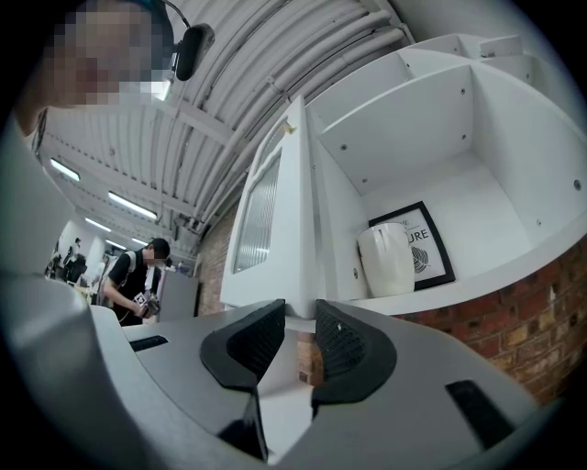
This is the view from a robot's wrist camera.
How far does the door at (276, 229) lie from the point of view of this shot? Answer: 5.9 in.
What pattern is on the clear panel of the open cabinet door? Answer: Vertical ridges
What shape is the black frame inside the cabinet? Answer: Rectangular
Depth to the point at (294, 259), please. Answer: 4.8 in.
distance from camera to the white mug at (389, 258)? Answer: 5.5 in.
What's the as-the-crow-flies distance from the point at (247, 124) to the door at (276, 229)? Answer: 49.4 in.
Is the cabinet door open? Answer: Yes, the cabinet door is open.
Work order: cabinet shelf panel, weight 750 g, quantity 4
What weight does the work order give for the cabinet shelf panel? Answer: The work order gives a weight of 750 g.
